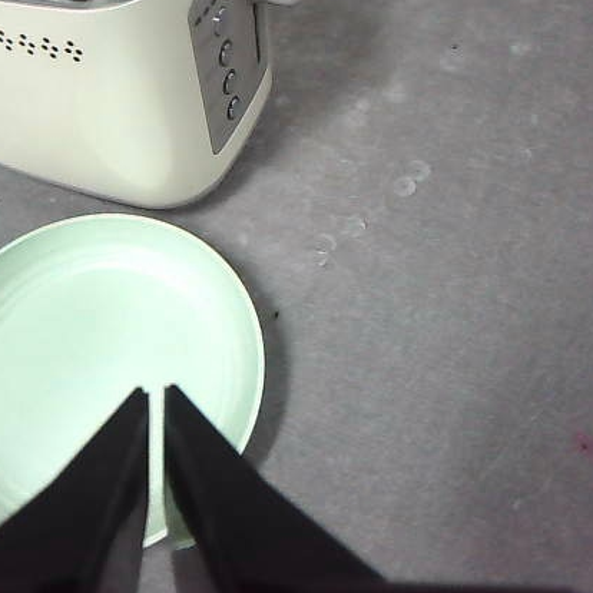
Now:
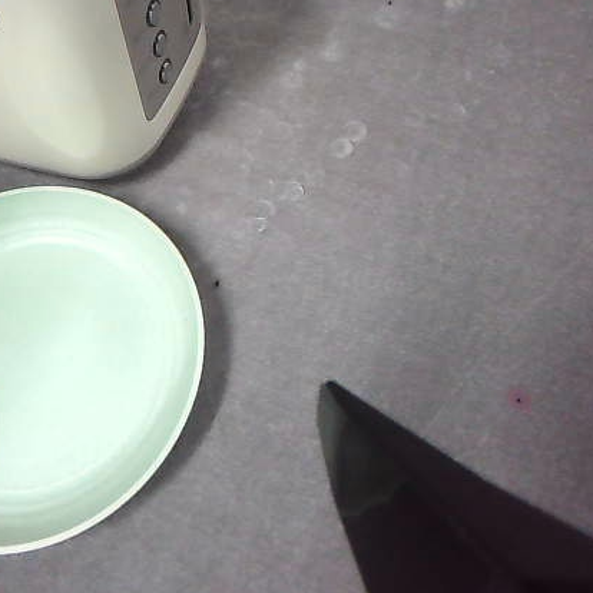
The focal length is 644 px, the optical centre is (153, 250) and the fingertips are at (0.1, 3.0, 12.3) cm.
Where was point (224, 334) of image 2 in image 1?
[283, 365]
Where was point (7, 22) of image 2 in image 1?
[91, 60]
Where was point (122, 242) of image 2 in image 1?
[184, 270]
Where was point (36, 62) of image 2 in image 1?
[114, 97]
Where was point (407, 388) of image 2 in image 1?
[469, 429]
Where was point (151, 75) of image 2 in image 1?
[219, 111]
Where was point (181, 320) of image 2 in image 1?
[240, 348]
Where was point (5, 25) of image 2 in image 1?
[88, 62]
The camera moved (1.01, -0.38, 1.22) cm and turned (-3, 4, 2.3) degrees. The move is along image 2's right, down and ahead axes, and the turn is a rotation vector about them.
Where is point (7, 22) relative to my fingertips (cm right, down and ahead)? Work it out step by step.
In image 1: (91, 60)
Lens distortion: small
Without the rotation = (91, 60) rotated by (3, -4, -2.3) degrees = (35, 24)
Disparity in x = 35 - 7 = 28 px
Pixels from centre = 35 - 153 = -118 px
Depth = (focal length * move right - pixels from centre * move ahead) / disparity = (644 * 1.01 - (-118) * 1.22) / 28 = (650.44 - (-143.96)) / 28 = 794.4 / 28 = 28.4 cm
Right of the camera = (x - centre x) * depth / focal length = (7 - 153) * 28.4 / 644 = -6.4 cm
Down from the camera = (y - centre y) * depth / focal length = (22 - 250) * 28.4 / 644 = -10.1 cm
From the fingertips = (right, down, depth) - fingertips = (-6.4, -10.1, 28.4) - (0.1, 3.0, 12.3) = (-6.5, -13.1, 16.1) cm
If I closed now, would that point be between the fingertips? no
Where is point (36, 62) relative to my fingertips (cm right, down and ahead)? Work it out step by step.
In image 1: (114, 97)
Lens distortion: small
Without the rotation = (114, 97) rotated by (3, -4, -2.3) degrees = (61, 62)
Disparity in x = 61 - 36 = 25 px
Pixels from centre = 61 - 153 = -92 px
Depth = (focal length * move right - pixels from centre * move ahead) / disparity = (644 * 1.01 - (-92) * 1.22) / 25 = (650.44 - (-112.24)) / 25 = 762.68 / 25 = 30.5 cm
Right of the camera = (x - centre x) * depth / focal length = (36 - 153) * 30.5 / 644 = -5.5 cm
Down from the camera = (y - centre y) * depth / focal length = (62 - 250) * 30.5 / 644 = -8.9 cm
From the fingertips = (right, down, depth) - fingertips = (-5.5, -8.9, 30.5) - (0.1, 3.0, 12.3) = (-5.6, -11.9, 18.2) cm
If I closed now, would that point be between the fingertips? no
